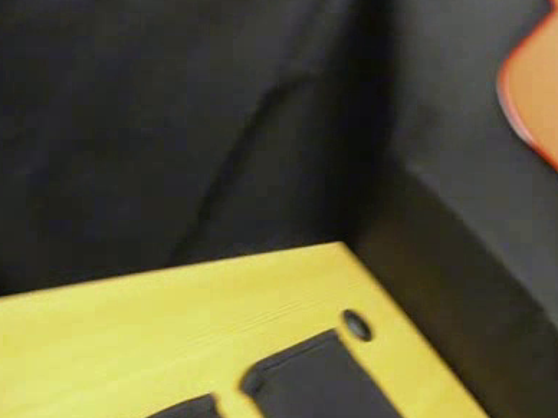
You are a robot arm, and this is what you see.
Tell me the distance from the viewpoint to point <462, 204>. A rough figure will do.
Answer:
66 cm
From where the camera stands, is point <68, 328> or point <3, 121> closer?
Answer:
point <68, 328>
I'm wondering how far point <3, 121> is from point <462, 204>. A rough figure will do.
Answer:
71 cm
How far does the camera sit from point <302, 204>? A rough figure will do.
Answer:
87 cm
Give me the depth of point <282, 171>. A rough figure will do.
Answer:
85 cm
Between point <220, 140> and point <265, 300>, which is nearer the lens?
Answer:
point <265, 300>
